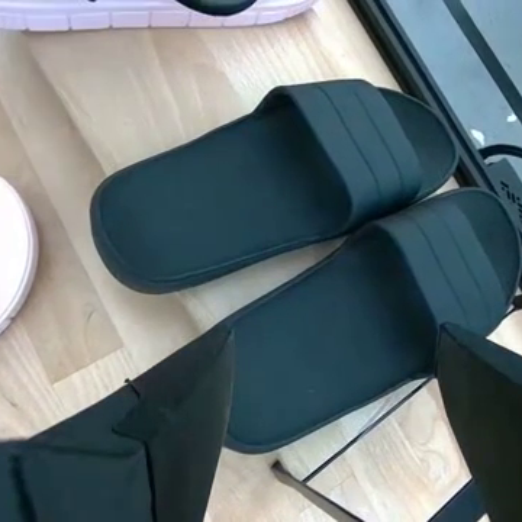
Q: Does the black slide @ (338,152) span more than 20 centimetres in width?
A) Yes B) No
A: B) No
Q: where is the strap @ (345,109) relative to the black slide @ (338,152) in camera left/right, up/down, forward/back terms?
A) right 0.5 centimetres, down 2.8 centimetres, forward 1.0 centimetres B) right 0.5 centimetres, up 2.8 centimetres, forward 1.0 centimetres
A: B) right 0.5 centimetres, up 2.8 centimetres, forward 1.0 centimetres
